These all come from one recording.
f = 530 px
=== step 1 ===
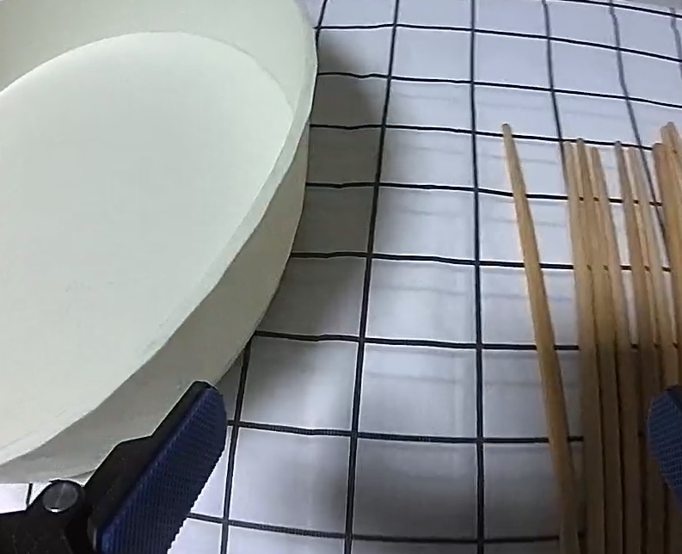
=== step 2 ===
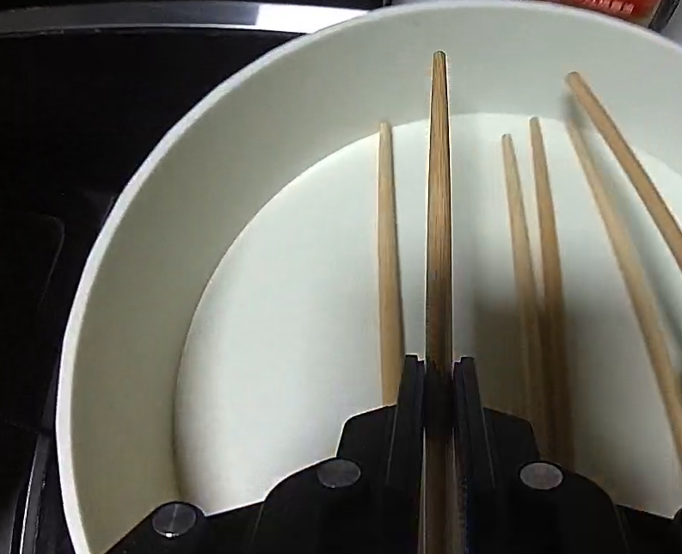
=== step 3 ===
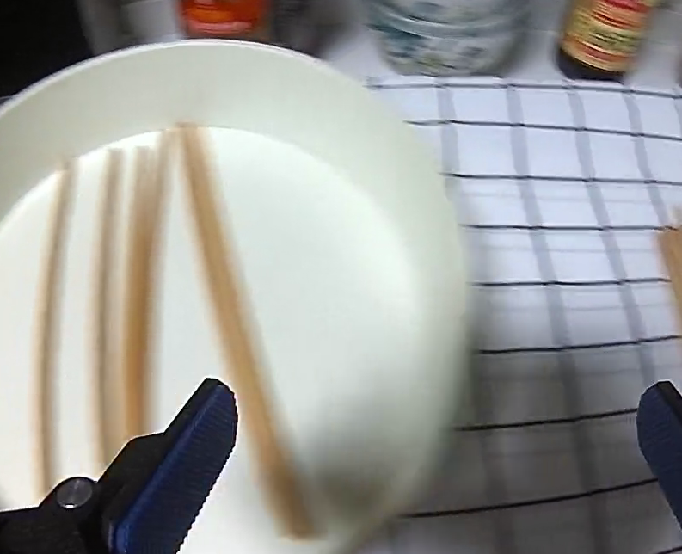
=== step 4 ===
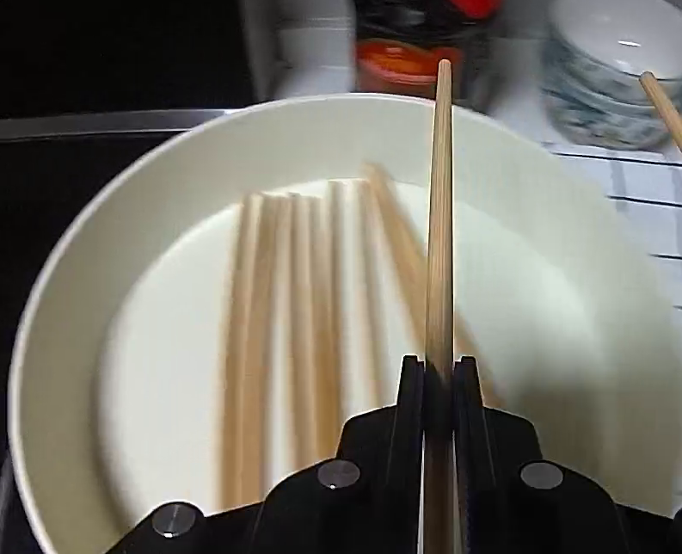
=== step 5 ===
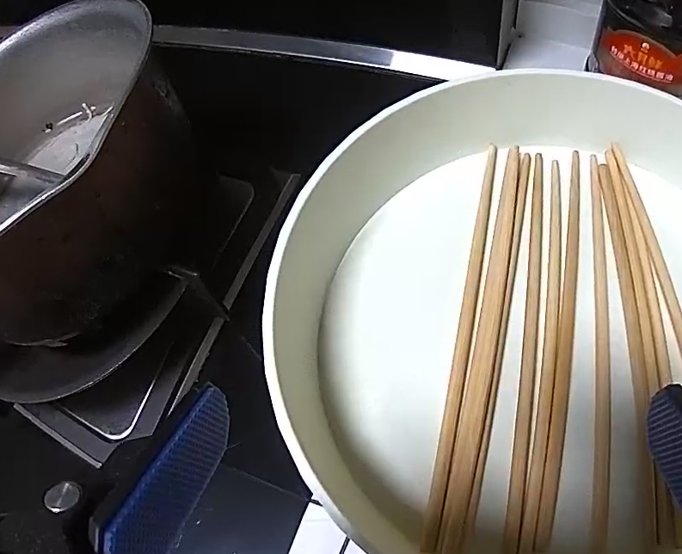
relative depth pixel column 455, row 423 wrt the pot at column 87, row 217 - 3.3 centimetres
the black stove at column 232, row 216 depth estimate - 35.3 centimetres
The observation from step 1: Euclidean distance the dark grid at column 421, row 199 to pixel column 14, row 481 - 21.0 centimetres
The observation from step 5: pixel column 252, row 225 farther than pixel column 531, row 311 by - 8.6 centimetres
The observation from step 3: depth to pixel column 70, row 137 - 28.6 centimetres
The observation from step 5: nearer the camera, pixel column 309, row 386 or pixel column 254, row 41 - pixel column 309, row 386
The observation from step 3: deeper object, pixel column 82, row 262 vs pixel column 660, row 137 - pixel column 660, row 137
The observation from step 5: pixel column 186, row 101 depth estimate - 43.6 centimetres
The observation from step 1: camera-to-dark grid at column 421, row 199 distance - 24.4 centimetres
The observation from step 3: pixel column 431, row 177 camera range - 21.7 centimetres
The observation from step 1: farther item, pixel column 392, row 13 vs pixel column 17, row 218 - pixel column 392, row 13
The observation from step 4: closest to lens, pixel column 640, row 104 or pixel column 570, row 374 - pixel column 570, row 374
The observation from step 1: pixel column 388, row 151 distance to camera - 25.9 centimetres
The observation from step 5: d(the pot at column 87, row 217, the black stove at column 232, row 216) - 15.2 centimetres
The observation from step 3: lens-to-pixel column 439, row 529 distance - 21.1 centimetres
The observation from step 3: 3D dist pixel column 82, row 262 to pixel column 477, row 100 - 26.7 centimetres
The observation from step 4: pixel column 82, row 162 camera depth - 38.8 centimetres
